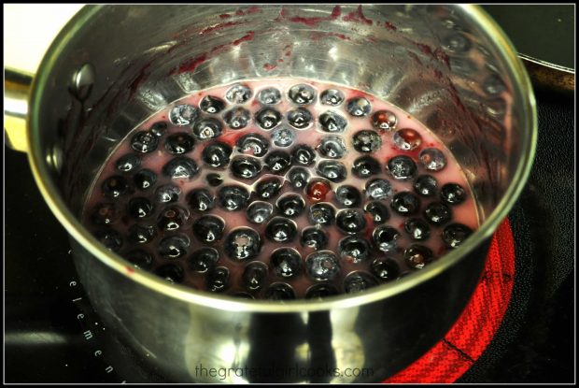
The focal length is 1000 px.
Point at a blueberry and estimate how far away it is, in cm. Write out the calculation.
Location: (322, 265)
Opposite edges: (305, 263), (339, 268)
Span in pixels = √((339 − 305)² + (268 − 263)²) = 34 px
Actual span ≈ 1.3 cm
Distance from the camera = focal length × actual span ÷ span in pixels = 1000 × 1.3 ÷ 34 = 38.2 cm
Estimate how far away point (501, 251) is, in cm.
40.0
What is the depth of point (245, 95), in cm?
45.5
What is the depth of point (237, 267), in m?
0.388
